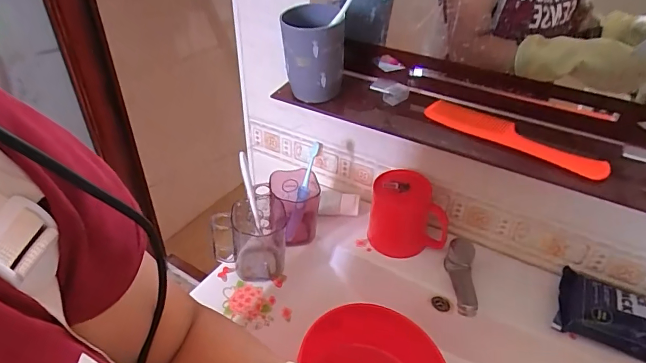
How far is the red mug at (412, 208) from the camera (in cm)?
64.1
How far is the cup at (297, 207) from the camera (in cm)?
66.0
